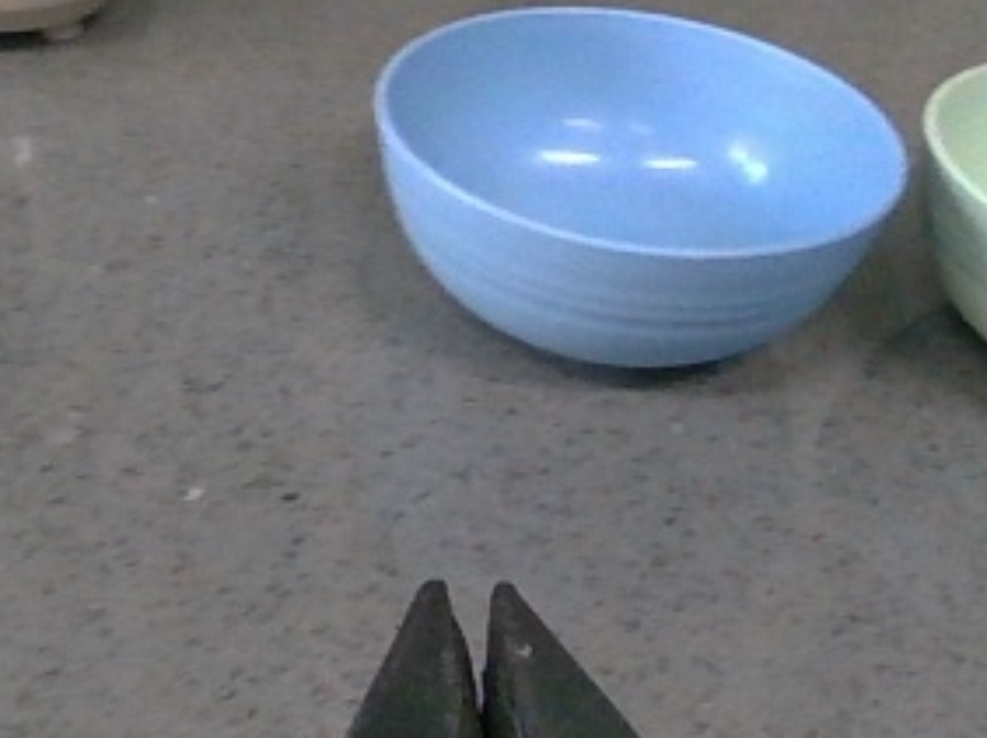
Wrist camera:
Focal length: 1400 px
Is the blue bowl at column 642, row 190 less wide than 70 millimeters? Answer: No.
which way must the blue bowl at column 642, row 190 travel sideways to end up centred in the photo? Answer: Left.
